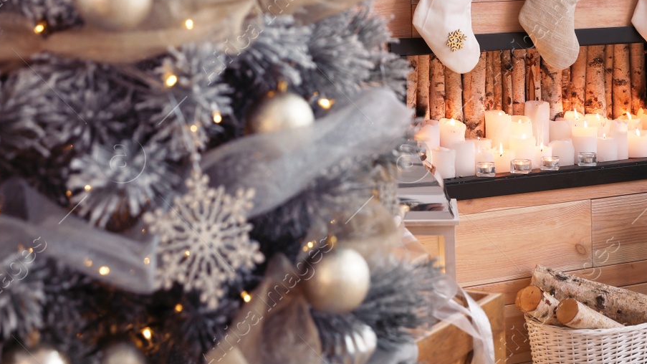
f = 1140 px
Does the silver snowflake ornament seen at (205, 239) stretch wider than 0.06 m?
Yes
